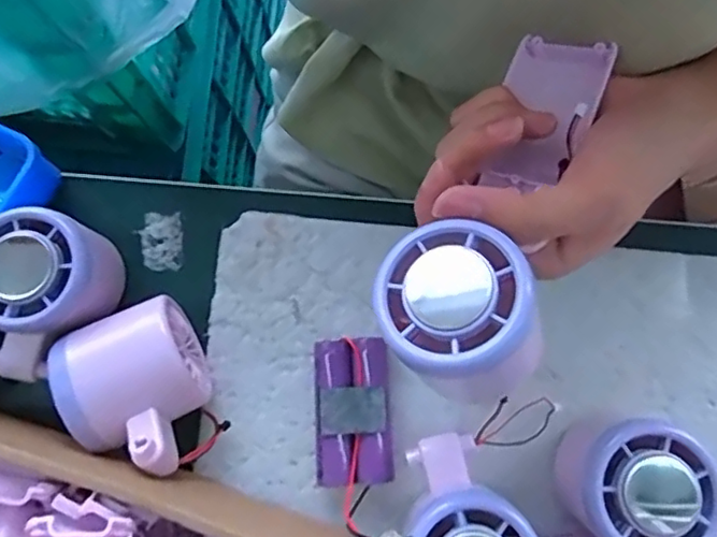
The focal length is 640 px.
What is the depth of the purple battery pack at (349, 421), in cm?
30.5
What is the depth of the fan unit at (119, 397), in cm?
29.1
